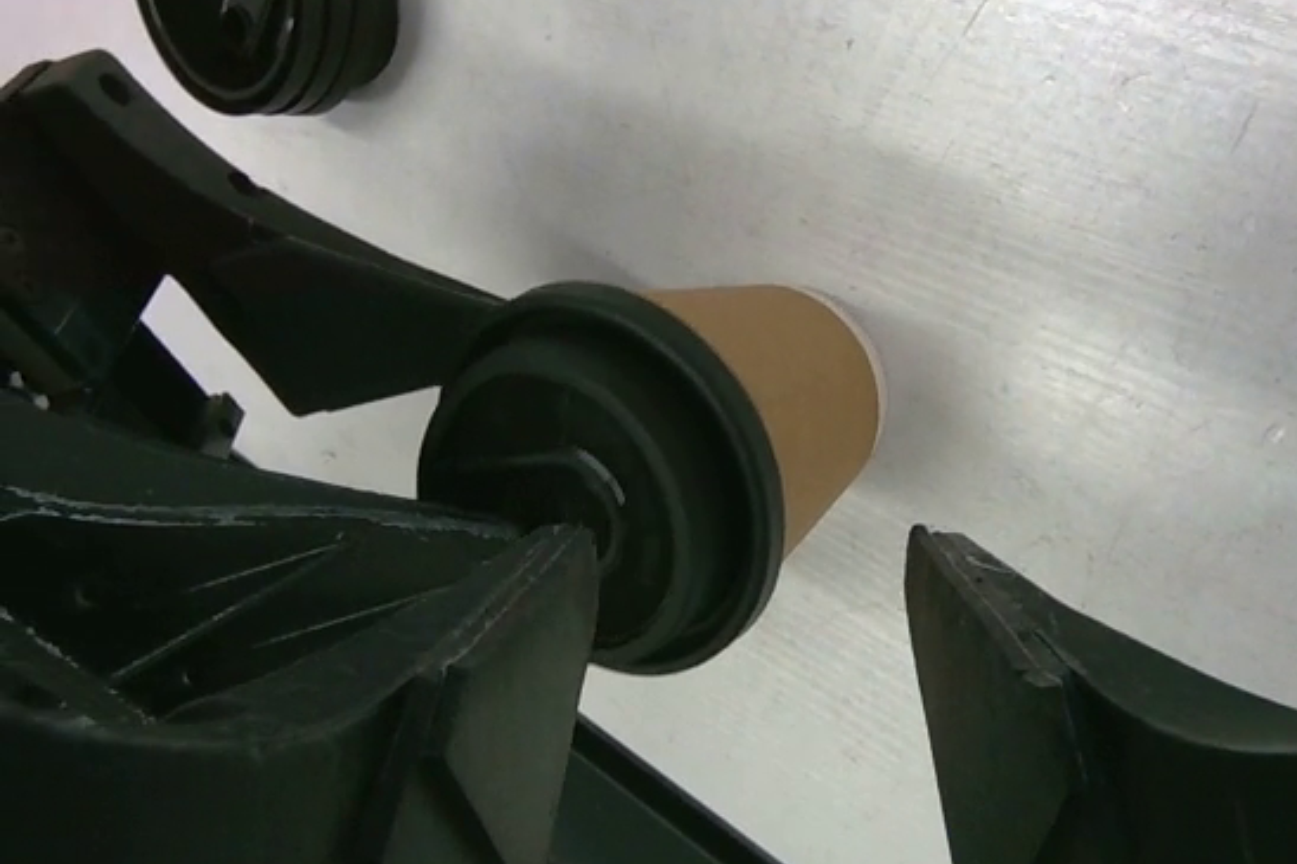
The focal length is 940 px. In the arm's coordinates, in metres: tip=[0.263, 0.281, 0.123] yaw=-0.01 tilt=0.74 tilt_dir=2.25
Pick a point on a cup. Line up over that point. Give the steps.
Cup: pixel (782, 384)
Where the gripper would land: (966, 330)
Error right in the image ≈ -0.020 m
Error up in the image ≈ 0.000 m
Image right, in the arm's axes = (cos(yaw), sin(yaw)) = (cos(-0.01), sin(-0.01)) = (1.000, -0.010)
Image up, in the arm's axes = (-sin(yaw), cos(yaw)) = (0.010, 1.000)
Move = error right * image right + error up * image up = -0.020 * (1.000, -0.010) + 0.000 * (0.010, 1.000) = (-0.020, 0.000) m
New position = tip + move = (0.263, 0.281) + (-0.020, 0.000) = (0.243, 0.281) m
Distance to move = sqrt((-0.020)^2 + 0.000^2) = 0.02000 m
Lined up to begin with (within 0.02 m)? 0.02000 >= 0.02, so no
